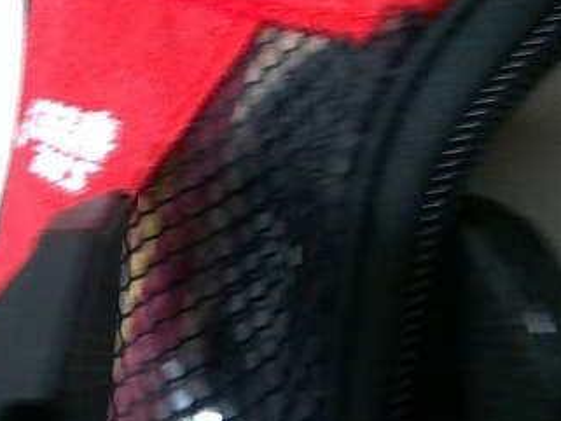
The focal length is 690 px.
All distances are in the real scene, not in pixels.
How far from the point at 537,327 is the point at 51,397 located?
4.5cm

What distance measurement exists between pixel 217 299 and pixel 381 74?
0.04 metres

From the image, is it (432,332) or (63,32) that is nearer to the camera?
(432,332)

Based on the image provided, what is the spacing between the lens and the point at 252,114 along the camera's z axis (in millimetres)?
89

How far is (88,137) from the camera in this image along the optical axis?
110 millimetres

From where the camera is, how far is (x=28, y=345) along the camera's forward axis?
0.209 ft

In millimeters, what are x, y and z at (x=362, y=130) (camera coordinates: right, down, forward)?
(9, -9, 76)

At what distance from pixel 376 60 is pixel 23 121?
0.229 ft

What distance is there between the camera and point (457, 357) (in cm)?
7.9

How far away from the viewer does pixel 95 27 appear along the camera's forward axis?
120 mm

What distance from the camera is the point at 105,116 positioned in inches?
4.22

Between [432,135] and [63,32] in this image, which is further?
[63,32]

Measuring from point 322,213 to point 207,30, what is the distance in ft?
0.13

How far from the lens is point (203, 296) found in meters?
0.09

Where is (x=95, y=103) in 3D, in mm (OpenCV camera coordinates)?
(-30, -17, 109)

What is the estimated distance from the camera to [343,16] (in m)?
0.09

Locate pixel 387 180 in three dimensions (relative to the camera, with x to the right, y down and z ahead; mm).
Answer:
(11, -3, 74)

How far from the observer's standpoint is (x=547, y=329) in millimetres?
69

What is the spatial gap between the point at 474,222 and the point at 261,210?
0.03m

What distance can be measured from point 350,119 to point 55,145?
0.06 m
